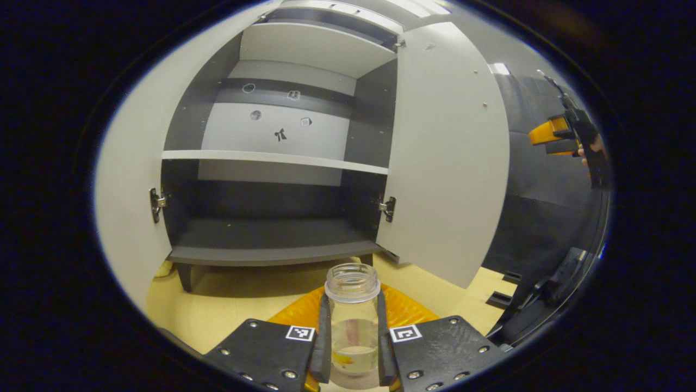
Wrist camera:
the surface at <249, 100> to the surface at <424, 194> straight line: 591 millimetres
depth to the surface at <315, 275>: 442 millimetres
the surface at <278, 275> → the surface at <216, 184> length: 362 millimetres
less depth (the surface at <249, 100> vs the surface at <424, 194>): the surface at <424, 194>
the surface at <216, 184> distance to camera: 425 millimetres
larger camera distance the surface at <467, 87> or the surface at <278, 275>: the surface at <278, 275>
